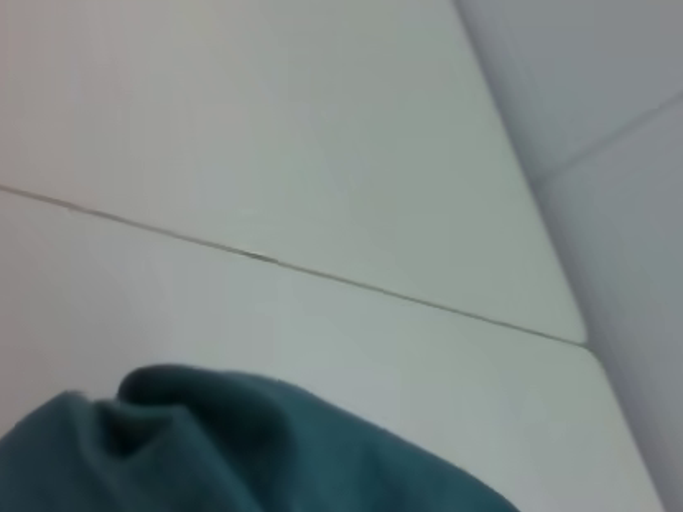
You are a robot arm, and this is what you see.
depth to the spot at pixel x=377, y=247 (cm) ... 71.0
measured depth of the spot at pixel x=152, y=107 (cm) ... 58.0
the spot at pixel x=379, y=320 camera depth (cm) ... 66.0
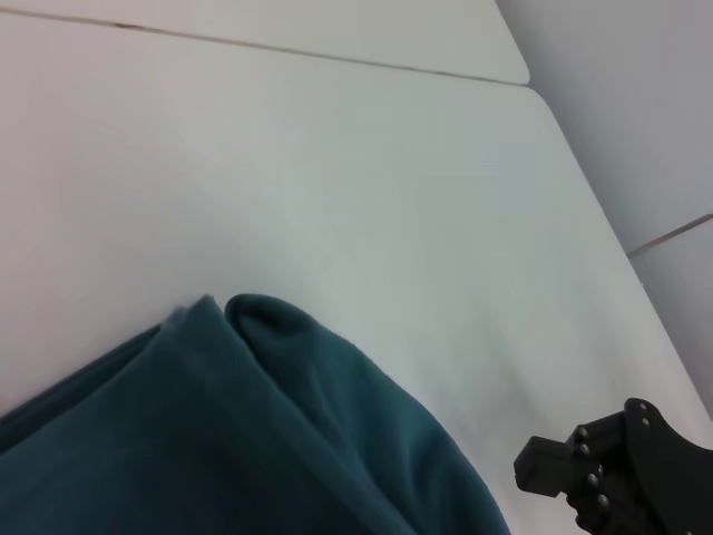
depth to the spot at pixel x=543, y=129 (cm) ... 67.1
measured depth of the spot at pixel x=442, y=329 (cm) ... 43.3
the spot at pixel x=515, y=67 camera depth (cm) ... 69.4
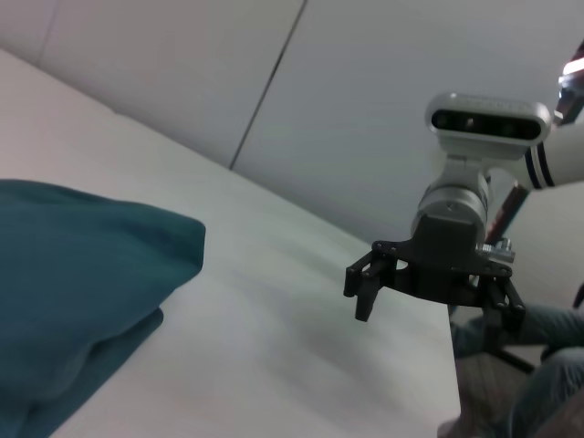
depth to the spot at pixel x=213, y=204 (cm) ... 68.4
measured depth of the spot at pixel x=365, y=49 (cm) ... 85.4
the spot at pixel x=178, y=133 camera depth (cm) ... 94.4
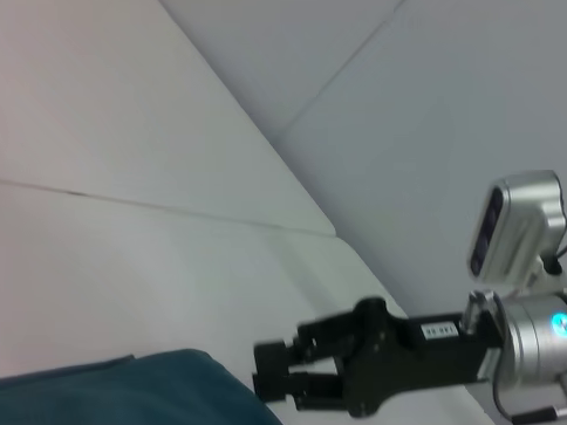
depth to the spot at pixel x=5, y=290 (cm) ... 41.3
measured depth of the spot at pixel x=34, y=266 (cm) ... 44.8
the spot at pixel x=123, y=59 camera depth (cm) ... 84.5
